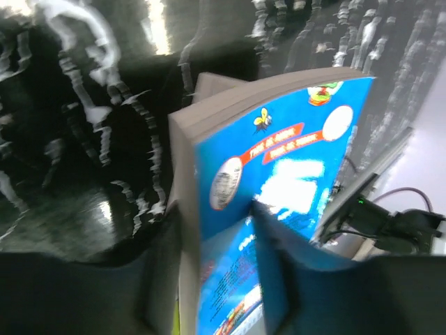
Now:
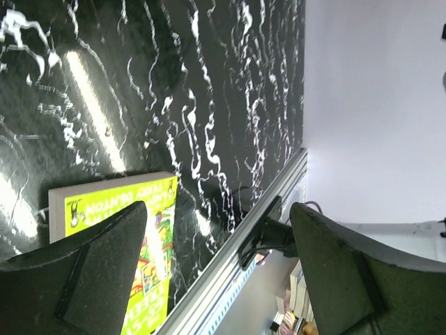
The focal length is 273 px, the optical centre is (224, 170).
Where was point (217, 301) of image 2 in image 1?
hidden
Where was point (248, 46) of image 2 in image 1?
out of view
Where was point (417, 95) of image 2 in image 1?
out of view
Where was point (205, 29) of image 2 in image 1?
out of view
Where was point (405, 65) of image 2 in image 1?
out of view
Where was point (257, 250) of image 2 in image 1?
[340, 229]
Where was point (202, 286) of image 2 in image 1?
hidden
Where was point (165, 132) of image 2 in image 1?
[340, 41]
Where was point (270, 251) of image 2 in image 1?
[345, 233]
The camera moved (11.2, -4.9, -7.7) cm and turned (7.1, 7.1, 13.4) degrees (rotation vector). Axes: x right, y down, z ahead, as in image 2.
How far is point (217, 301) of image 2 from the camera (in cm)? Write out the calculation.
Match in image 1: hidden, so can't triangulate
Depth ≈ 52.0 cm
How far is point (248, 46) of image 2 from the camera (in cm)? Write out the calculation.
Match in image 1: out of view, so can't triangulate
Depth ≈ 43.0 cm
